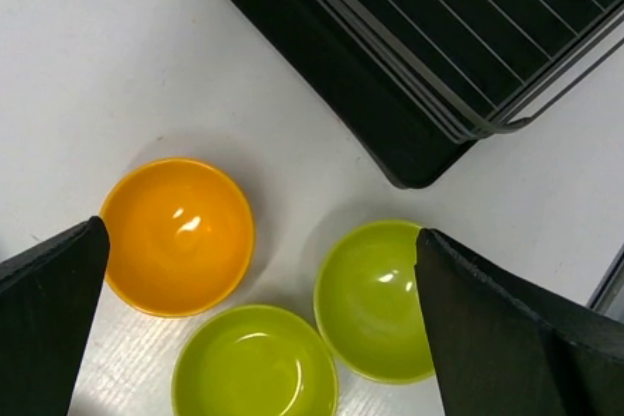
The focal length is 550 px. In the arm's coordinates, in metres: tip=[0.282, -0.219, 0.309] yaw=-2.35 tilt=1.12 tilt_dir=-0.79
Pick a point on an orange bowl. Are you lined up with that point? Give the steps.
Orange bowl: at (178, 217)
Spot straight below the gripper: (270, 283)
Error right in the image ≈ -0.072 m
Error up in the image ≈ 0.047 m
Image right, in the arm's axes = (cos(yaw), sin(yaw)) = (cos(-2.35), sin(-2.35)) = (-0.703, -0.711)
Image up, in the arm's axes = (-sin(yaw), cos(yaw)) = (0.711, -0.703)
Move = error right × image right + error up × image up = -0.072 × (-0.703, -0.711) + 0.047 × (0.711, -0.703) = (0.084, 0.018) m
Goal = tip + move = (0.282, -0.219) + (0.084, 0.018) = (0.366, -0.201) m
Length of the move = √(0.084² + 0.018²) = 0.086 m
Lined up (within 0.02 m)? 0.086 ≥ 0.02, so no
